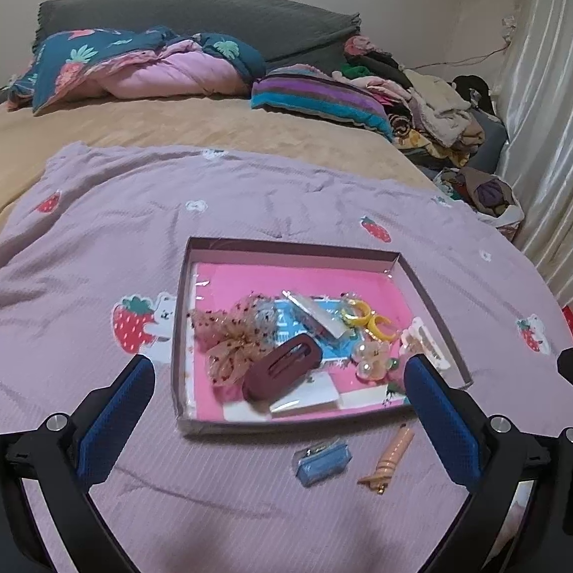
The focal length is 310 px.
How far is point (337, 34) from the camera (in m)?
1.53
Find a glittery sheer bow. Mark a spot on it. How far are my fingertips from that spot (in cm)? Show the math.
Where the fingertips would meet: pixel (276, 355), depth ≈ 13.1 cm
Glittery sheer bow: pixel (234, 339), depth ≈ 28.1 cm
Ahead = object depth − fingertip depth = 28.1 − 13.1 = 15.0 cm
Right of the fingertips ≈ -4.0 cm
Down from the fingertips ≈ 2.4 cm
Straight-line distance = √(ahead² + right² + down²) = √(15.0² + (-4.0)² + 2.4²) = 15.7 cm
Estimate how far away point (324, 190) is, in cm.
60.1
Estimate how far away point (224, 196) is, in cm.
49.7
